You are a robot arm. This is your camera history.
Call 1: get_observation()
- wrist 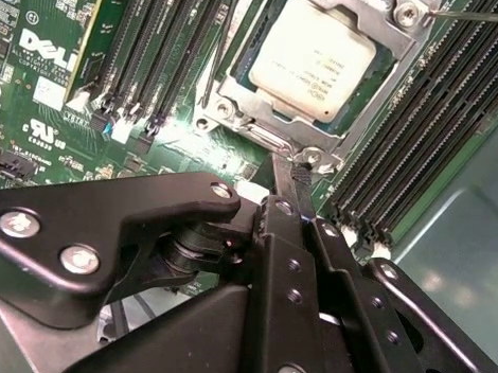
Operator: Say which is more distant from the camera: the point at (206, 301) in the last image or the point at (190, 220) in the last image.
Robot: The point at (190, 220) in the last image.
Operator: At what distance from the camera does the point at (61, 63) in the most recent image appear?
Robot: The point at (61, 63) in the most recent image sits about 185 mm away.
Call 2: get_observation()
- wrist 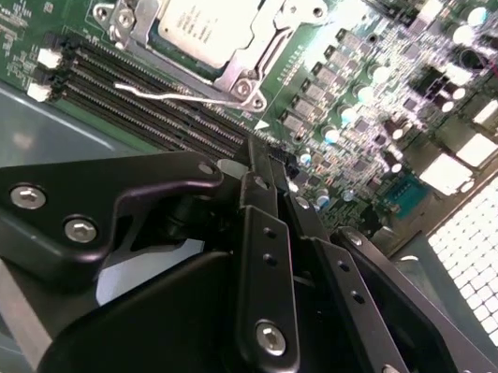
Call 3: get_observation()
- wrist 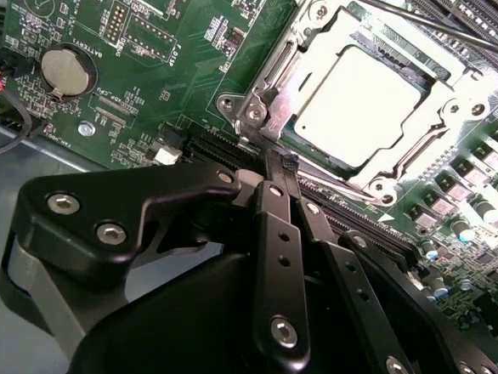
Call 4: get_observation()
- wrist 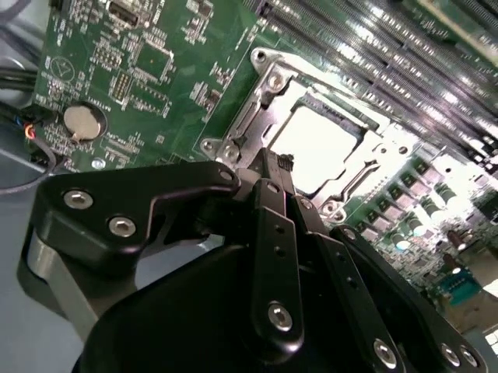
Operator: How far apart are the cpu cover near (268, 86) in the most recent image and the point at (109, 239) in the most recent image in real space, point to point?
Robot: Looks like 112 mm.
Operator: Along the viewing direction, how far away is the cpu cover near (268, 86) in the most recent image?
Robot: Close to 151 mm.
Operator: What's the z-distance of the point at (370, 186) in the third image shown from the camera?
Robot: Close to 162 mm.
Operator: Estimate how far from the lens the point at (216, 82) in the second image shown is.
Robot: The depth is 197 mm.
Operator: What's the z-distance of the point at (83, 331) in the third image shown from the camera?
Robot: About 61 mm.
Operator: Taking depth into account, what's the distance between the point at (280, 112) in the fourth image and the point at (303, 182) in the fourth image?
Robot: Around 44 mm, point to point.
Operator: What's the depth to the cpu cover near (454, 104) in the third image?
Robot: Approximately 139 mm.
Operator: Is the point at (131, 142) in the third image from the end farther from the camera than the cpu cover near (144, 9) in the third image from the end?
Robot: Yes.
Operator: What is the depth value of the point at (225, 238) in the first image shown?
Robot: About 112 mm from the camera.
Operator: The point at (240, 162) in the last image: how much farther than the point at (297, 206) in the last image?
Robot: 52 mm behind.
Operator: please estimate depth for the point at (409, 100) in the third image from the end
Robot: Roughly 208 mm from the viewpoint.
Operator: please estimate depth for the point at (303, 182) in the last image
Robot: 178 mm from the camera.
